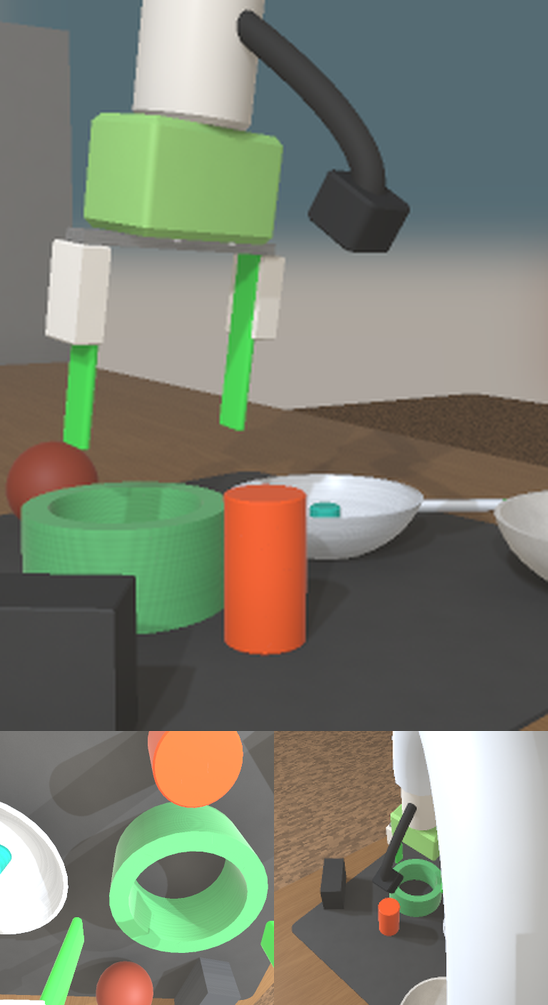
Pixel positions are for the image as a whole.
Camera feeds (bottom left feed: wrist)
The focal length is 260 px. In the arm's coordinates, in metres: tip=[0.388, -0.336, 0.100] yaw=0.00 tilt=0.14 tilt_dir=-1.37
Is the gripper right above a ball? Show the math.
Ball: pixel (124, 985)
Where the gripper would land: (160, 852)
Gap right in the image ≈ -0.031 m
Gap up in the image ≈ -0.116 m
Image right, in the arm's axes = (cos(yaw), sin(yaw)) = (cos(0.00), sin(0.00)) = (1.000, 0.000)
Image up, in the arm's axes = (-sin(yaw), cos(yaw)) = (0.000, 1.000)
Move = gap right × image right + gap up × image up = -0.031 × (1.000, 0.000) + (-0.116) × (0.000, 1.000) = (-0.031, -0.116) m
New position = tip + move = (0.388, -0.336) + (-0.031, -0.116) = (0.357, -0.452) m
Distance to move = √((-0.031)² + (-0.116)²) = 0.120 m
Lined up (within 0.02 m)? 0.120 ≥ 0.02, so no
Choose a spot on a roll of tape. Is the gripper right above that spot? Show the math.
Roll of tape: pixel (197, 911)
Where the gripper would land: (160, 852)
Gap right in the image ≈ 0.030 m
Gap up in the image ≈ -0.043 m
Image right, in the arm's axes = (cos(yaw), sin(yaw)) = (cos(0.00), sin(0.00)) = (1.000, 0.000)
Image up, in the arm's axes = (-sin(yaw), cos(yaw)) = (0.000, 1.000)
Move = gap right × image right + gap up × image up = 0.030 × (1.000, 0.000) + (-0.043) × (0.000, 1.000) = (0.030, -0.043) m
New position = tip + move = (0.388, -0.336) + (0.030, -0.043) = (0.418, -0.379) m
Distance to move = √(0.030² + (-0.043)²) = 0.052 m
Lined up (within 0.02 m)? 0.052 ≥ 0.02, so no
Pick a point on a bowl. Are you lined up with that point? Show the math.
Bowl: pixel (23, 877)
Where the gripper would land: (160, 852)
Gap right in the image ≈ -0.111 m
Gap up in the image ≈ -0.021 m
Image right, in the arm's axes = (cos(yaw), sin(yaw)) = (cos(0.00), sin(0.00)) = (1.000, 0.000)
Image up, in the arm's axes = (-sin(yaw), cos(yaw)) = (0.000, 1.000)
Move = gap right × image right + gap up × image up = -0.111 × (1.000, 0.000) + (-0.021) × (0.000, 1.000) = (-0.111, -0.021) m
New position = tip + move = (0.388, -0.336) + (-0.111, -0.021) = (0.277, -0.357) m
Distance to move = √((-0.111)² + (-0.021)²) = 0.113 m
Lined up (within 0.02 m)? 0.113 ≥ 0.02, so no
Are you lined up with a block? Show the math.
Block: pixel (209, 985)
Where the gripper would land: (160, 852)
Gap right in the image ≈ 0.049 m
Gap up in the image ≈ -0.129 m
Image right, in the arm's axes = (cos(yaw), sin(yaw)) = (cos(0.00), sin(0.00)) = (1.000, 0.000)
Image up, in the arm's axes = (-sin(yaw), cos(yaw)) = (0.000, 1.000)
Move = gap right × image right + gap up × image up = 0.049 × (1.000, 0.000) + (-0.129) × (0.000, 1.000) = (0.049, -0.129) m
New position = tip + move = (0.388, -0.336) + (0.049, -0.129) = (0.437, -0.465) m
Distance to move = √(0.049² + (-0.129)²) = 0.138 m
Lined up (within 0.02 m)? 0.138 ≥ 0.02, so no
